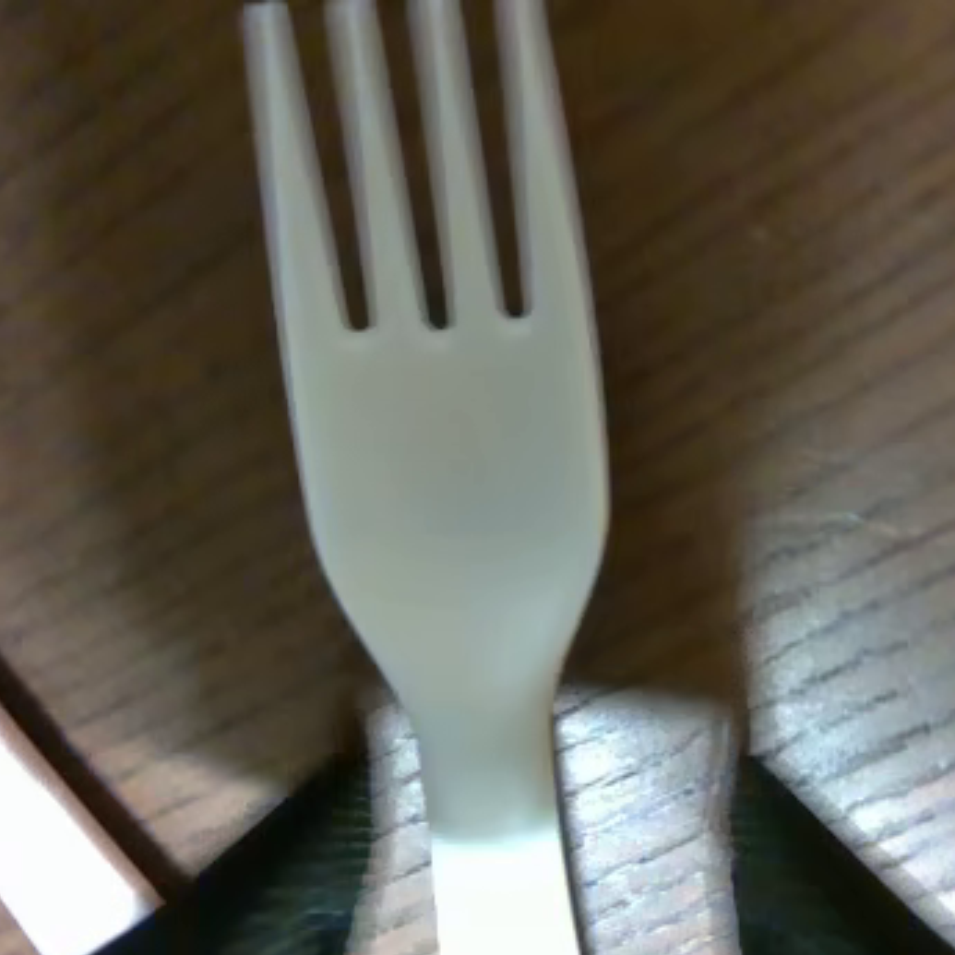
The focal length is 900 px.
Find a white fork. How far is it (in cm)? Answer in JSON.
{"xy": [447, 416], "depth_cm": 7.6}
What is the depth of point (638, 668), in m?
0.090
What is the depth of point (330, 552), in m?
0.080
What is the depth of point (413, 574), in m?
0.081
